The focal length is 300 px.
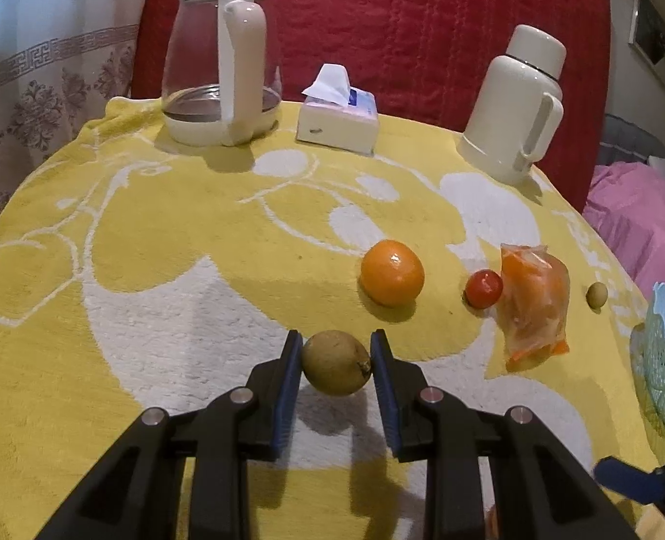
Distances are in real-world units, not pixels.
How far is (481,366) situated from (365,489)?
0.10m

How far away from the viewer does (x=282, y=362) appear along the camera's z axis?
0.10 m

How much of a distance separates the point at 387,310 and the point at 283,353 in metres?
0.09

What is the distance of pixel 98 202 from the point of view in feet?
0.62

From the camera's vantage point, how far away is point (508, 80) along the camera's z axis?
11.47 inches

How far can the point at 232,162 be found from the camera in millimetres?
267

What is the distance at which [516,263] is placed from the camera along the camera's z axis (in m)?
0.17

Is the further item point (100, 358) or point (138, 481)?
point (100, 358)

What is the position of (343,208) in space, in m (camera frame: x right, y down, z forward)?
(0.009, -0.050, 0.241)

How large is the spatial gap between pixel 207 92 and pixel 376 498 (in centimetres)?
36.0

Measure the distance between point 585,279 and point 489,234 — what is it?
0.14 metres

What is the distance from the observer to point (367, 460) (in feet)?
0.39

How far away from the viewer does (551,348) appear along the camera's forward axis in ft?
0.57

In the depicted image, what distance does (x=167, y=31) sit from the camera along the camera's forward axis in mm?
564

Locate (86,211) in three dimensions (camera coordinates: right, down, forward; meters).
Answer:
(-0.203, -0.046, 0.181)

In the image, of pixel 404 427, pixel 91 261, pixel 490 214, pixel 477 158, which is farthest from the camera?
pixel 477 158

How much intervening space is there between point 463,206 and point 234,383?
27.1 centimetres

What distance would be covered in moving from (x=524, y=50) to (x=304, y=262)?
0.41m

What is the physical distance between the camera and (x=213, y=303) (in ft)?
0.54

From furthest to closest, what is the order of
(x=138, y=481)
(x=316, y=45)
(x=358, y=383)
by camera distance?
1. (x=316, y=45)
2. (x=358, y=383)
3. (x=138, y=481)

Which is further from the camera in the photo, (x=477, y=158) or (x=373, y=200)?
(x=477, y=158)

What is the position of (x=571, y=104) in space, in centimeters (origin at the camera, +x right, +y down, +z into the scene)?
(90.2, -61.9, 72.3)

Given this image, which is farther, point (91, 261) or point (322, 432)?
point (91, 261)
